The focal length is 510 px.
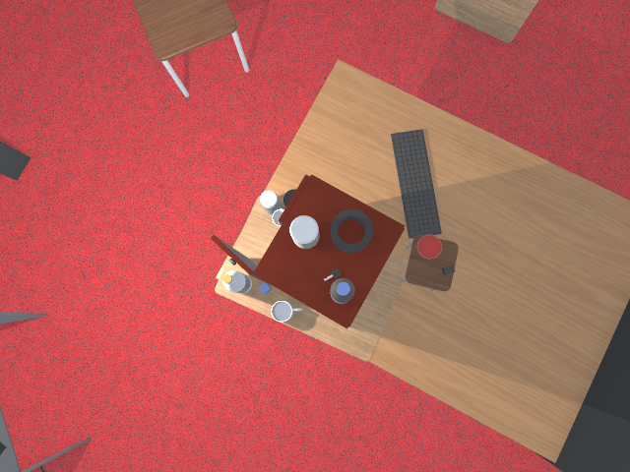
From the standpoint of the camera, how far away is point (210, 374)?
2740 mm

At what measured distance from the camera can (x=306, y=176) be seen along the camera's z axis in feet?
4.715

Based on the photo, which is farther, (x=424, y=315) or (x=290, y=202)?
(x=424, y=315)

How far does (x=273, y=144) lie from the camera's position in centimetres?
292.2

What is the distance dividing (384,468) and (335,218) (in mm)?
1811

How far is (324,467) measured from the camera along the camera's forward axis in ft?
8.701

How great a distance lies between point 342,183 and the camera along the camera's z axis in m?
2.061

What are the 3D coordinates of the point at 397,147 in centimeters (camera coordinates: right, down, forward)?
(33.1, -35.9, 205.9)

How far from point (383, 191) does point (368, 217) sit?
710mm

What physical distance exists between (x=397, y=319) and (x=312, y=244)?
76.2 centimetres

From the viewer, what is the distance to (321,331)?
1972 mm

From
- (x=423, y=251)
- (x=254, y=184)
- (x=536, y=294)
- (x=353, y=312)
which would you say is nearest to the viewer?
(x=353, y=312)

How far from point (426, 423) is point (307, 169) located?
4.968 feet

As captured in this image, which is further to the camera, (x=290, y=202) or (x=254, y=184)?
(x=254, y=184)

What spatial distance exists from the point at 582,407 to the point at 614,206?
0.788 metres

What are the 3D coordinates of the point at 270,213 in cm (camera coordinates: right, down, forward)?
(-17.8, -8.8, 202.9)

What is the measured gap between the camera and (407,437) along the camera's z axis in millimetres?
2662

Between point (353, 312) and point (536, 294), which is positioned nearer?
point (353, 312)

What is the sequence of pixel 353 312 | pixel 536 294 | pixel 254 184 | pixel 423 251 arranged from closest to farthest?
pixel 353 312 → pixel 423 251 → pixel 536 294 → pixel 254 184

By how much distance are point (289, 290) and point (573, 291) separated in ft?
3.981

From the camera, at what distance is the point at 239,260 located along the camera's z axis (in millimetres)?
1407

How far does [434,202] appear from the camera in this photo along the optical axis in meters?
2.024

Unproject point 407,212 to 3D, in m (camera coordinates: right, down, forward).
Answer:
(0.364, -0.091, 2.020)
